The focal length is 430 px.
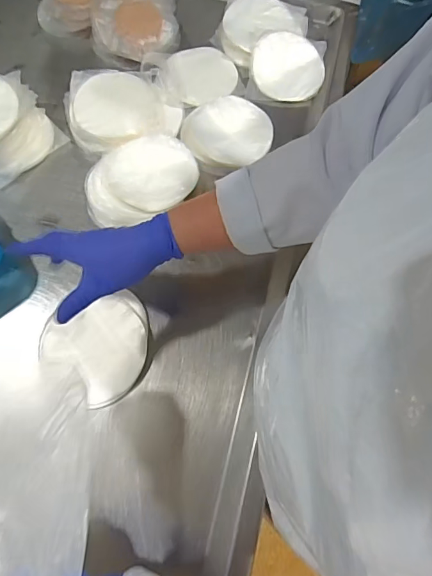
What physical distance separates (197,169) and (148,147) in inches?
3.04

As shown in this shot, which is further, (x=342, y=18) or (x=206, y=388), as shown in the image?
(x=342, y=18)

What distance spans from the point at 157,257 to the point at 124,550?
1.069 feet

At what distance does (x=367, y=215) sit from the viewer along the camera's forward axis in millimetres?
222

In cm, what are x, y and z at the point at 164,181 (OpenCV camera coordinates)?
(-7.2, -16.0, 59.8)

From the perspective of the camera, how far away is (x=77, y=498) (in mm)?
402

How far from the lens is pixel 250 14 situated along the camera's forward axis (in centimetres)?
68.4

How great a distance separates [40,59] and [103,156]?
225 millimetres

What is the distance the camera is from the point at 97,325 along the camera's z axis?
1.833ft

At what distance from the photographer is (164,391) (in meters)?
0.570

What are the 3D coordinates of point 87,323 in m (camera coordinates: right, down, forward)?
(-0.158, 0.035, 0.557)

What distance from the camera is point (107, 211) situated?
1.960ft

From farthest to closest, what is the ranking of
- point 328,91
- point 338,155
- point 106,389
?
point 328,91 > point 106,389 > point 338,155

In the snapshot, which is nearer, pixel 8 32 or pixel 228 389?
pixel 228 389

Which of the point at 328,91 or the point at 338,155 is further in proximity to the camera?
the point at 328,91

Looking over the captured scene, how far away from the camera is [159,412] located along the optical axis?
22.24 inches

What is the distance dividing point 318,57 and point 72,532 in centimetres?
72.7

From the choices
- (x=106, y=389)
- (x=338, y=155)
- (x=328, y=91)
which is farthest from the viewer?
(x=328, y=91)

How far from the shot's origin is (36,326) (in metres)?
0.588

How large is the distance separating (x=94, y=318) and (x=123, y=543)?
0.247 metres

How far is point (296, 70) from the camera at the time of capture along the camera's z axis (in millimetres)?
677

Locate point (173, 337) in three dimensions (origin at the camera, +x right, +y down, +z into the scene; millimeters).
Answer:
(-54, 55, 582)

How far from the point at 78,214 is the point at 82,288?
0.226 meters
